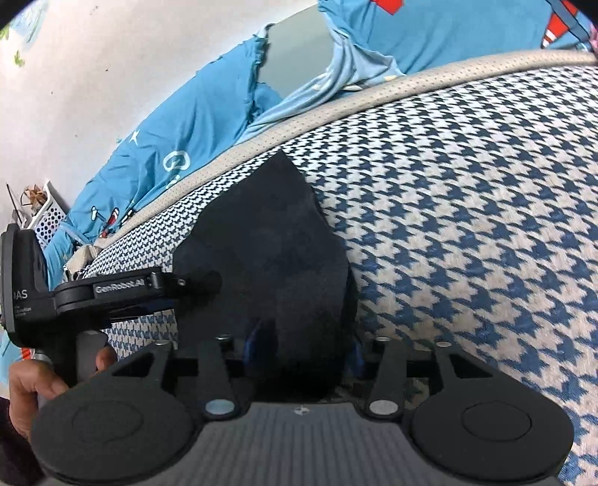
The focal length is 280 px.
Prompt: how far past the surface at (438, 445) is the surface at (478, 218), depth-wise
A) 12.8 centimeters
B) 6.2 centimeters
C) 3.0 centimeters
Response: A)

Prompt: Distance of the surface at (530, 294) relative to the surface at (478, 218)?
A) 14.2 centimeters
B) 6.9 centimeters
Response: B)

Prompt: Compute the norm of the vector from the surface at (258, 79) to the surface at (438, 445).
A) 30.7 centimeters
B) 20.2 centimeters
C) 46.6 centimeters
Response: C)

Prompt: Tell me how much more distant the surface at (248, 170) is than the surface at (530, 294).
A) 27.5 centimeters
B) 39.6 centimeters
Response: A)

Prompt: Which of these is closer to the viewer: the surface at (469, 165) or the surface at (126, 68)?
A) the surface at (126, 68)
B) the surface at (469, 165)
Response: B)

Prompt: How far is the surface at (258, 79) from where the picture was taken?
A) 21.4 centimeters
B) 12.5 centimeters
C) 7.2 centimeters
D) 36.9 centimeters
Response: D)

